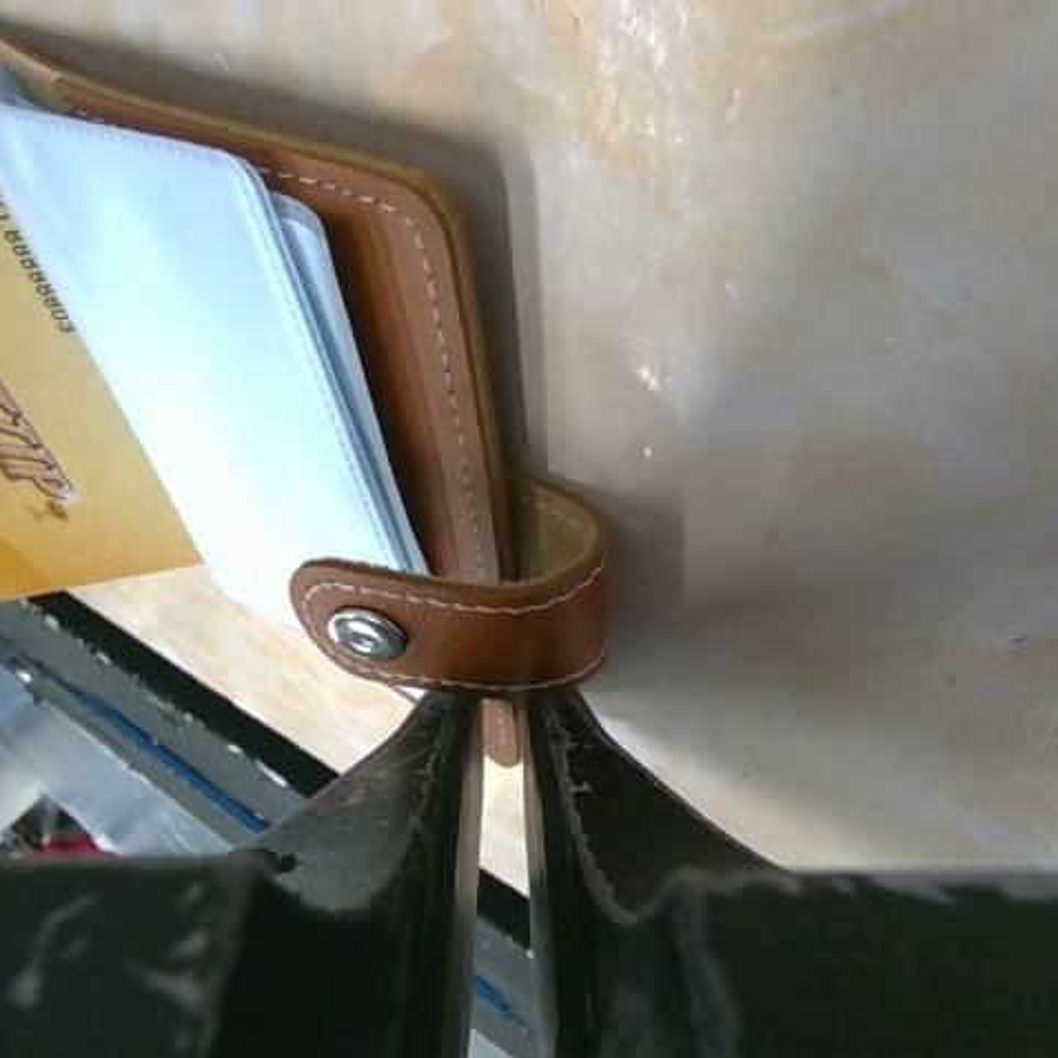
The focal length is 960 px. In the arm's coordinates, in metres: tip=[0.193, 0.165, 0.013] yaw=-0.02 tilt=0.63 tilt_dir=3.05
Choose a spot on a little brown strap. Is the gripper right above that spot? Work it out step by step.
Little brown strap: at (500, 637)
Where the gripper would land: (518, 656)
Offset right in the picture ≈ 0.012 m
Offset up in the picture ≈ 0.036 m
Picture right, in the arm's axes = (cos(yaw), sin(yaw)) = (cos(-0.02), sin(-0.02)) = (1.000, -0.020)
Picture up, in the arm's axes = (-sin(yaw), cos(yaw)) = (0.020, 1.000)
Move = offset right × picture right + offset up × picture up = 0.012 × (1.000, -0.020) + 0.036 × (0.020, 1.000) = (0.013, 0.036) m
Target = tip + move = (0.193, 0.165) + (0.013, 0.036) = (0.206, 0.201) m
Length of the move = √(0.013² + 0.036²) = 0.038 m
Lined up (within 0.02 m)? 0.038 ≥ 0.02, so no
